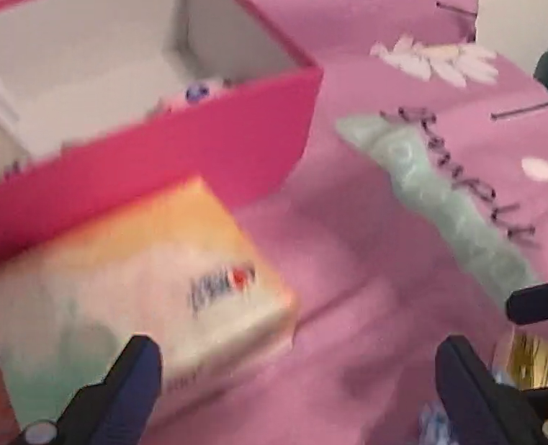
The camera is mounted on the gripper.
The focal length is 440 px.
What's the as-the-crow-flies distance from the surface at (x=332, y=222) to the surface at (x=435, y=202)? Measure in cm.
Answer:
7.6
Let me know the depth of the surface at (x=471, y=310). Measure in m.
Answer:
0.238
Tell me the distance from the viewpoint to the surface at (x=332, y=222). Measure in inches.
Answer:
10.7
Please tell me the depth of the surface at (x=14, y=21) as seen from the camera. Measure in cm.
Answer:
25.3
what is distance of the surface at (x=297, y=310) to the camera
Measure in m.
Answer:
0.184
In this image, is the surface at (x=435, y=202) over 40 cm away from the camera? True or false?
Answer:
False.
